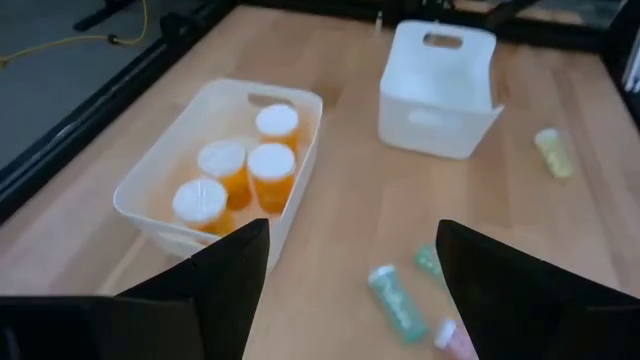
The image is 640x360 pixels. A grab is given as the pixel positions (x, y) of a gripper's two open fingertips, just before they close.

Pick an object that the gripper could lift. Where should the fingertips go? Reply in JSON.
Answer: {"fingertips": [[407, 255], [441, 254]]}

